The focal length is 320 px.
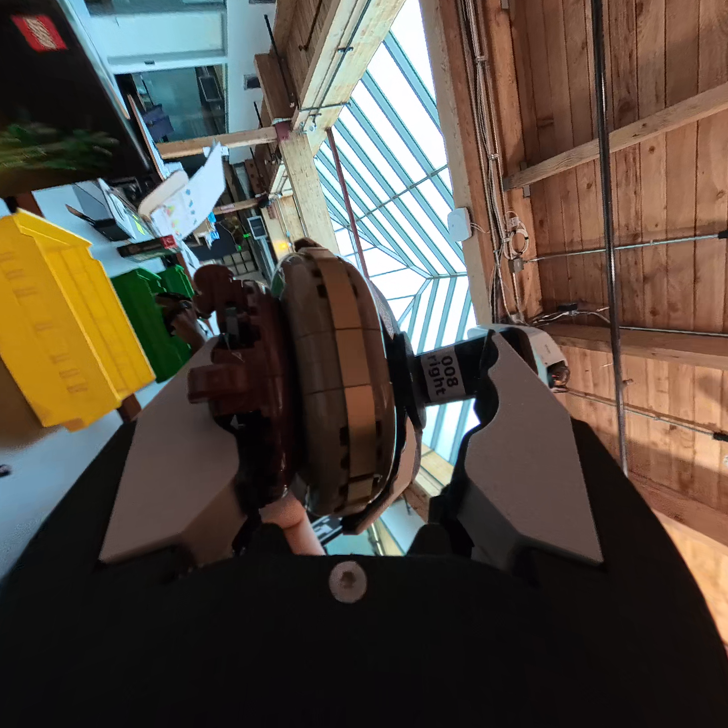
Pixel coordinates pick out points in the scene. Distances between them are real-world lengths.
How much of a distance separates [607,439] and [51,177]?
11.809 feet

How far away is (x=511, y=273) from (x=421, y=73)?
3768 millimetres

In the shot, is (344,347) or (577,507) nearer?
(577,507)

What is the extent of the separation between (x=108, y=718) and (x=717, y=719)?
0.247ft

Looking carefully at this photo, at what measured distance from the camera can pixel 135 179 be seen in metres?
3.758

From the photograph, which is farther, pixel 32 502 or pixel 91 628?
pixel 32 502

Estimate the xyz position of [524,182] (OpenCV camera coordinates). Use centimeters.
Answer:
(116.9, -133.6, 234.8)

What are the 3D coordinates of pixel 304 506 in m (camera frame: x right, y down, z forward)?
(-0.019, 0.046, 0.106)

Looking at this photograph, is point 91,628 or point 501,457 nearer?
point 91,628

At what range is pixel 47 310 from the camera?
0.422 meters

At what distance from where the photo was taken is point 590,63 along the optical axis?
77.39 inches

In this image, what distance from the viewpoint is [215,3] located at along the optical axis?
4488mm

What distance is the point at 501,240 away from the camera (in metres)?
2.598

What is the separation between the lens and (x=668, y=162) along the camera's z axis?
5.998 feet

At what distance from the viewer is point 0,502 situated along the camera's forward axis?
1.139ft

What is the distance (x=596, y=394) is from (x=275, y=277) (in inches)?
130.32

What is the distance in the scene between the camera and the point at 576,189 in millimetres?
2306
